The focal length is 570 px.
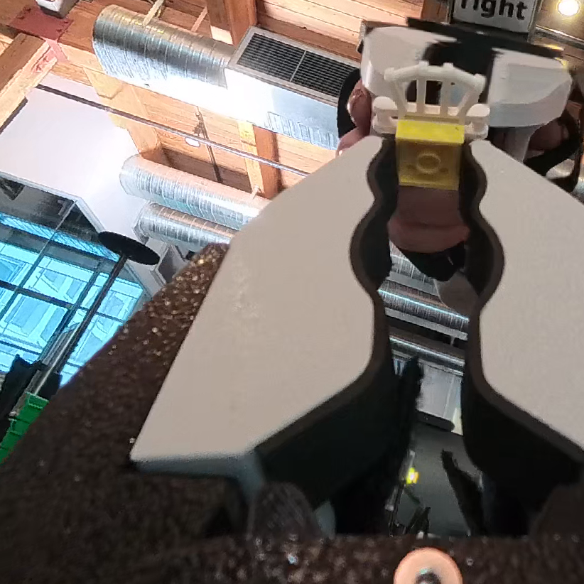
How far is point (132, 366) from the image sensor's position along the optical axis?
0.083m

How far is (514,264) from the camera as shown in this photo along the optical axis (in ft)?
0.280

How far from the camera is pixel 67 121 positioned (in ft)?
17.643

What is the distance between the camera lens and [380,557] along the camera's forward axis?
5.6 cm

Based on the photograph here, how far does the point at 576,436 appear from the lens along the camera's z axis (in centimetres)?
6.4

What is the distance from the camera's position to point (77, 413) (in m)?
0.079

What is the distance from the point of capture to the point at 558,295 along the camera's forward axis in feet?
0.260

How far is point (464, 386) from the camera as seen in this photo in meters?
0.078

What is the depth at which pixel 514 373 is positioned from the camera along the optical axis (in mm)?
71
